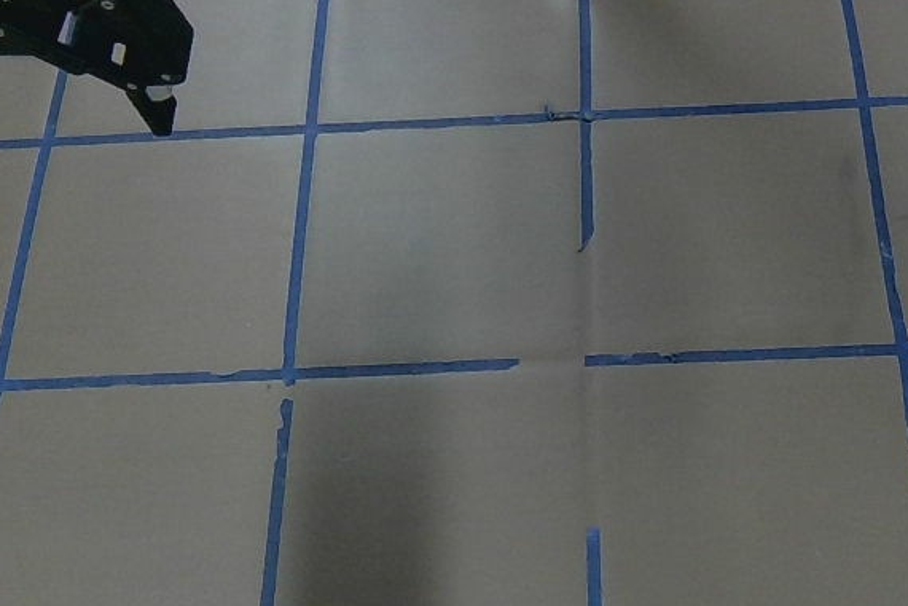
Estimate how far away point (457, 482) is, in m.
0.85
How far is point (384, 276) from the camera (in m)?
0.93
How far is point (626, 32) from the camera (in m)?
1.02
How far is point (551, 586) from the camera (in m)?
0.81
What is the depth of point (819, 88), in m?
0.98
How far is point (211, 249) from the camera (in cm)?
94.8
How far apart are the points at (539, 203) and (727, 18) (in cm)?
25.7
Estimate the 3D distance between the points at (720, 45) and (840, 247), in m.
0.23
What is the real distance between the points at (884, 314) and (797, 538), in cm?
20.1
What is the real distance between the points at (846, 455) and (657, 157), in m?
0.30
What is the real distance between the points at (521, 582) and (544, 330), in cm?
20.7
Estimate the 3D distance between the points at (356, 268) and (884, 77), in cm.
49.2
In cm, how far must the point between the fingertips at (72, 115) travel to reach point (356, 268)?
40.4
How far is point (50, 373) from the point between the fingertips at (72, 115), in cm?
42.6
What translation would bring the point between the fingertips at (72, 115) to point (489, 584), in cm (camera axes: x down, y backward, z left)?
27.7, -27.1, -18.4
